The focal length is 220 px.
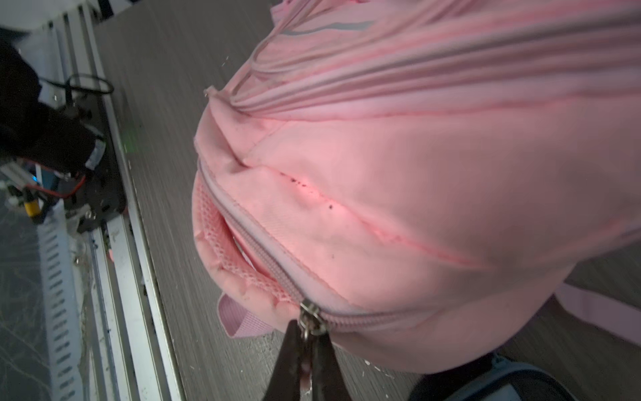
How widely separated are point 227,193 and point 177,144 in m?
0.232

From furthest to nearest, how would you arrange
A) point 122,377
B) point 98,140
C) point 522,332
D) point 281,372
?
point 98,140, point 122,377, point 522,332, point 281,372

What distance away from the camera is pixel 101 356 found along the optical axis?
23.2 centimetres

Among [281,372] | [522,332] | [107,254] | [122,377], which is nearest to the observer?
[281,372]

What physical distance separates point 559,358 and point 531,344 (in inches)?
0.75

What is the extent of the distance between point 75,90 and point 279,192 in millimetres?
423

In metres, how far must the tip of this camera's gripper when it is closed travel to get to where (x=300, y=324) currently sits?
0.014

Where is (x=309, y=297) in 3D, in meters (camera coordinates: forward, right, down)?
(0.091, 0.001, 0.036)

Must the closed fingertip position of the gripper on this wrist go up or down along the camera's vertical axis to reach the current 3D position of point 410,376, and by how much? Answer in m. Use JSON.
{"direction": "down", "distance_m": 0.087}

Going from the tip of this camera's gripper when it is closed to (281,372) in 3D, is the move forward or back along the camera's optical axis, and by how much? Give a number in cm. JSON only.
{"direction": "back", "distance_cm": 2.6}

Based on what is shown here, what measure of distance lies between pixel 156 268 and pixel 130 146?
167 millimetres

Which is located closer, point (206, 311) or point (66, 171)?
point (206, 311)

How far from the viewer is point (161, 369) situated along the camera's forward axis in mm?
223

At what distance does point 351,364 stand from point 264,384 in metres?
0.081

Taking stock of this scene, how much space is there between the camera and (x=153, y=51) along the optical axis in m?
0.350

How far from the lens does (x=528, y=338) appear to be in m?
0.183

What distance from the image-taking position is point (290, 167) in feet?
0.339

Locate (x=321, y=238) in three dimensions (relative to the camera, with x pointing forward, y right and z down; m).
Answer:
(0.094, 0.006, 0.014)

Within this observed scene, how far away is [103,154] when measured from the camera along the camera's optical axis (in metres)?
0.294

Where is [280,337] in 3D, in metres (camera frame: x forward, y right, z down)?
(0.213, -0.025, 0.120)

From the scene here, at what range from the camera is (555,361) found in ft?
0.581

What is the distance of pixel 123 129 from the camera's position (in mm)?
317

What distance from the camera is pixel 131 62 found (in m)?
0.351

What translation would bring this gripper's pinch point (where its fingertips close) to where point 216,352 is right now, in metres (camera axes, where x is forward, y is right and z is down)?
(0.125, -0.088, 0.087)

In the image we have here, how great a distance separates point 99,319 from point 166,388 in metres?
0.105

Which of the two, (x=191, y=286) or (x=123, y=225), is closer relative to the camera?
(x=191, y=286)

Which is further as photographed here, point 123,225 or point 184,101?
point 184,101
